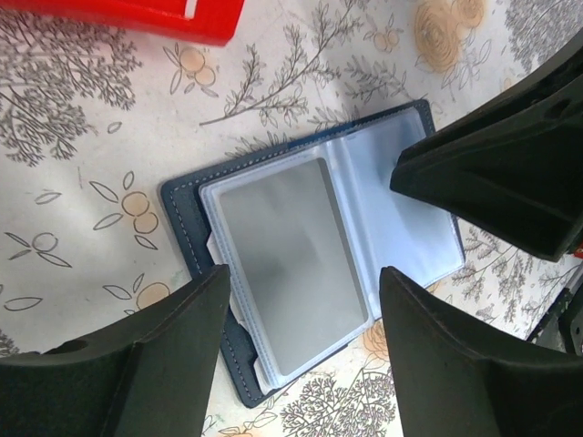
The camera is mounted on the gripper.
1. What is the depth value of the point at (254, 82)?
Around 17.1cm.
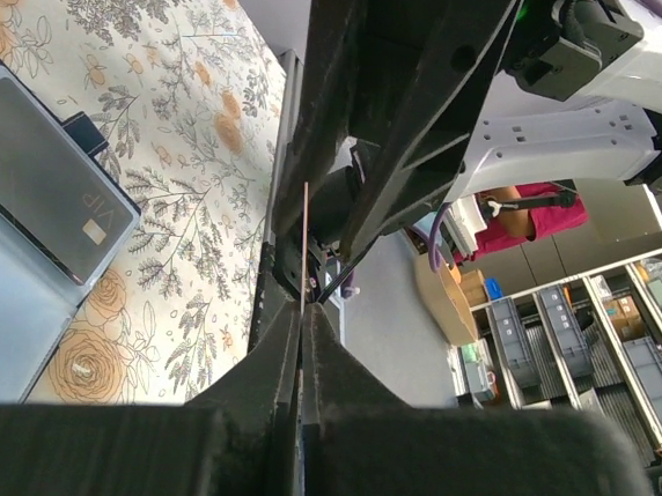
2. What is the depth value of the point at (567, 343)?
Around 393.2cm.
